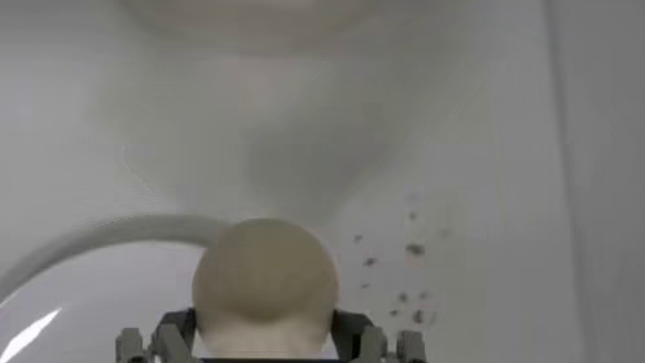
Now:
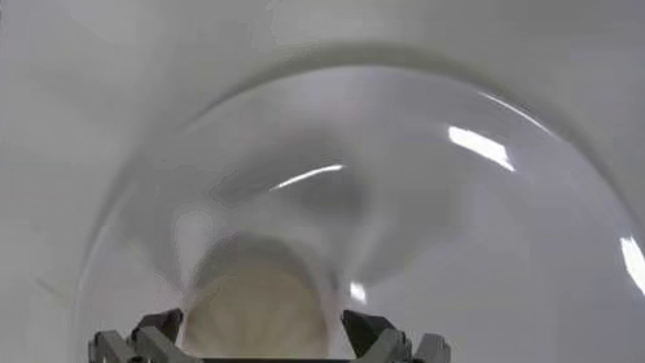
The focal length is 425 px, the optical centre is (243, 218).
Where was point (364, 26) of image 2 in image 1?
[130, 220]
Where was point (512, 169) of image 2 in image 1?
hidden
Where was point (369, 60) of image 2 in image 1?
[135, 241]
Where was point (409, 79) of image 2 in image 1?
[152, 258]
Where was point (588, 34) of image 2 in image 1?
[274, 213]
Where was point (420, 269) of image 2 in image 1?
out of view
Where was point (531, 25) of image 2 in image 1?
[239, 210]
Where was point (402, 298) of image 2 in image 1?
out of view
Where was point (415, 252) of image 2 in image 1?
out of view
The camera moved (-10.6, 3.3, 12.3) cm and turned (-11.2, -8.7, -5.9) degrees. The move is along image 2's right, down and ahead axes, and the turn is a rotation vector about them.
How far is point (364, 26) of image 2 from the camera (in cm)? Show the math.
Match in image 1: (130, 220)
Lens distortion: small
With the camera's turn undone = (130, 220) rotated by (11.2, 8.7, 5.9) degrees = (200, 129)
Disparity in x = 200 − 364 = -164 px
Pixels from centre = 200 − 243 = -43 px
Depth = (focal length × move right − pixels from centre × move ahead) / disparity = (425 × (-10.6) − (-43) × 12.3) / (-164) = (-4505 − (-528.9)) / (-164) = -3976.1 / (-164) = 24.2 cm
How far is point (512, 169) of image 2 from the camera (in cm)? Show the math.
Match in image 1: hidden, so can't triangulate
Estimated depth ≈ 23.1 cm
